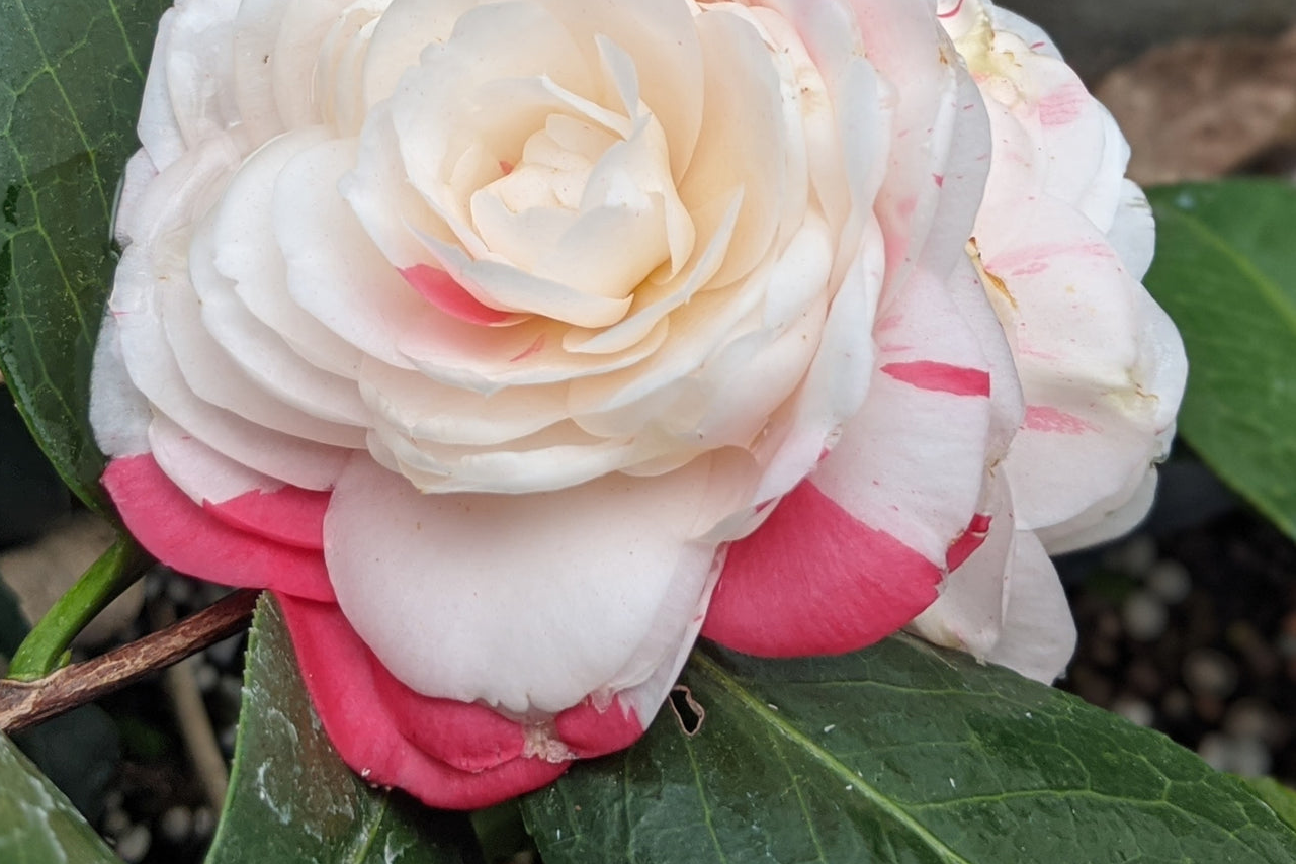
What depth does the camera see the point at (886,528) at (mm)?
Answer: 183 mm.
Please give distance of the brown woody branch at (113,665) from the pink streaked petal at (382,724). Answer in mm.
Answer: Roughly 31 mm.
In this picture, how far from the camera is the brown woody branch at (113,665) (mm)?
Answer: I'd say 209 mm.
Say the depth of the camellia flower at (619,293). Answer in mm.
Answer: Roughly 183 mm.
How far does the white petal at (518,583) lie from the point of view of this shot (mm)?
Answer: Estimated at 186 mm.
